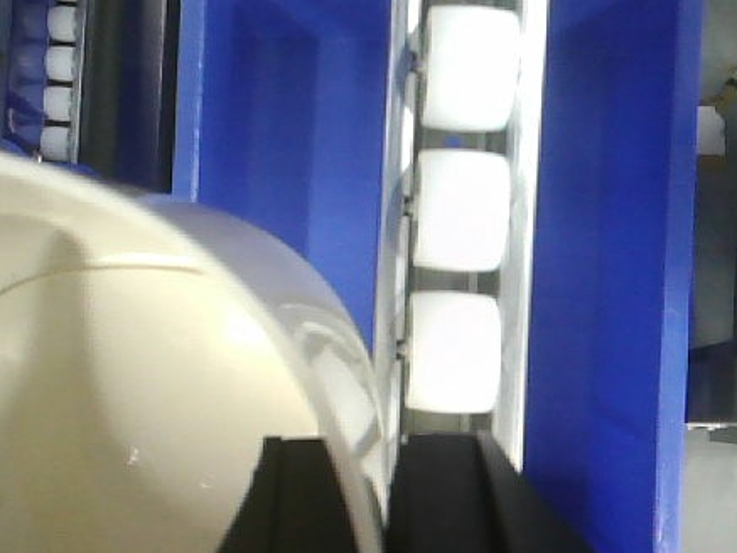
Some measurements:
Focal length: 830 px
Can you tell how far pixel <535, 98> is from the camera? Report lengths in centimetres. Roughly 21.0 cm
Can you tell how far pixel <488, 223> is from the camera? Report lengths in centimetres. Roughly 20.7 cm
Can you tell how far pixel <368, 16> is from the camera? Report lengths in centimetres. Roughly 67.7 cm
